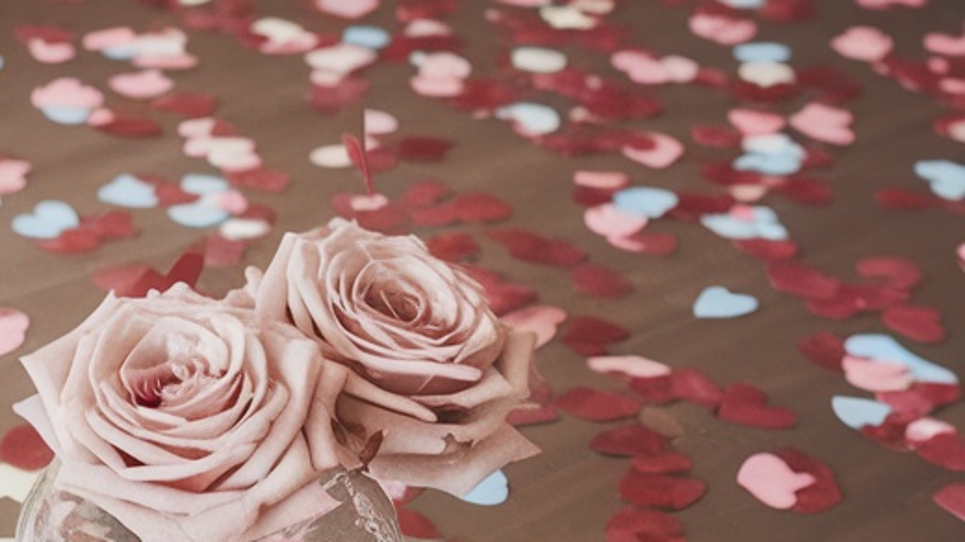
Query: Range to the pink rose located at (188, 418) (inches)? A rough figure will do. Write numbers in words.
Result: Twenty-nine inches
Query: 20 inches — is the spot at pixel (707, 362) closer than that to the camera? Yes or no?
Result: No
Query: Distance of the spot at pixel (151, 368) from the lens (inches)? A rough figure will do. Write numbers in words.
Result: Thirty inches
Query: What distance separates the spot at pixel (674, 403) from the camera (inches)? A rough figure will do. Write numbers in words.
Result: Forty inches
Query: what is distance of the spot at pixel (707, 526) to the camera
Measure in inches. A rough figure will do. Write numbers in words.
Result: Thirty-eight inches
